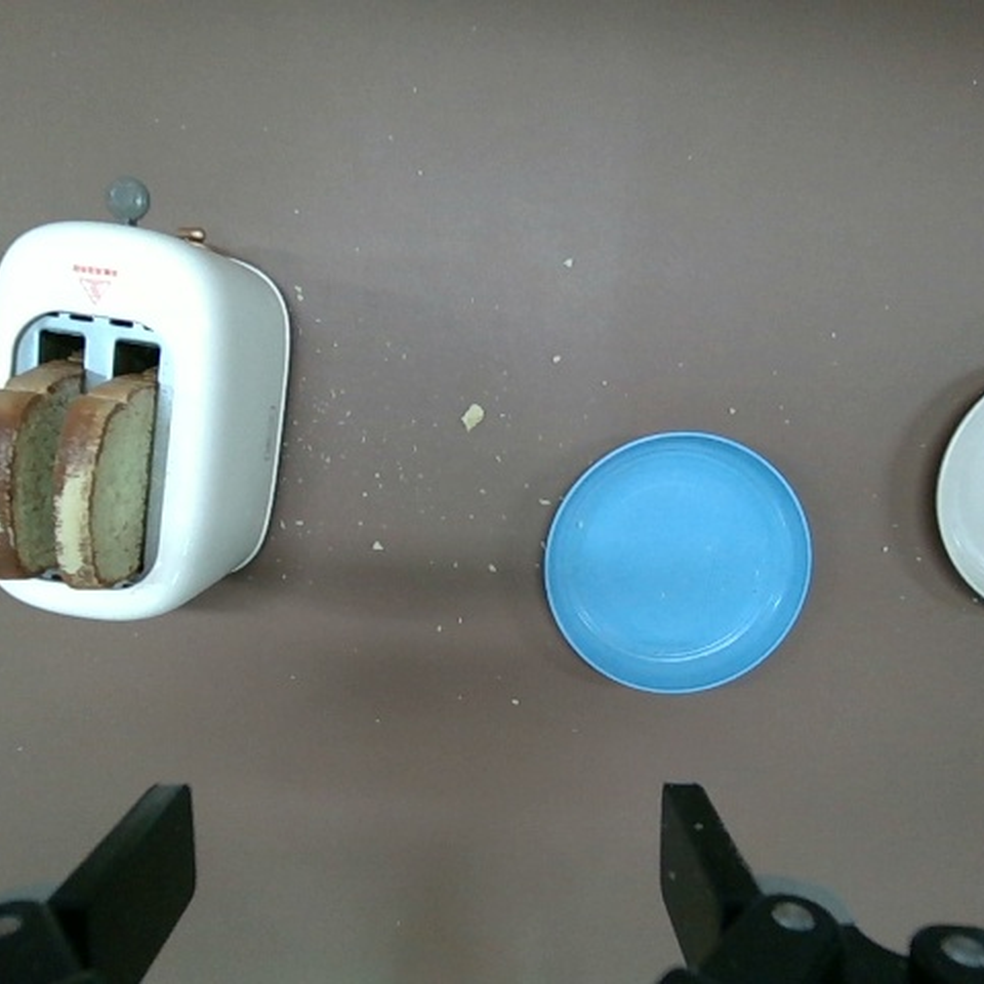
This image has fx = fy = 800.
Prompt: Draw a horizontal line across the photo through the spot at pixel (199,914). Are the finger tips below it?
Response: No.

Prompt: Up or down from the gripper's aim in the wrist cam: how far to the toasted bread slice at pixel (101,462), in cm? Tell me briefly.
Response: Target offset 6.1 cm up.

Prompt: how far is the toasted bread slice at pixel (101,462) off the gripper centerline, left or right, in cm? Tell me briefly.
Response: Looks like 17.1 cm to the left.

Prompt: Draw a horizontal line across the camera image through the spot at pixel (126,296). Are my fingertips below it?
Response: Yes.

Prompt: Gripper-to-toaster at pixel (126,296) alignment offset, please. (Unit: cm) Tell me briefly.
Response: Shift it 18.1 cm to the left and 14.9 cm up.

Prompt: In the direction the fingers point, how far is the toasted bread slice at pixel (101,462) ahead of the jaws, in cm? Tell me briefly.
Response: 22.0 cm ahead.

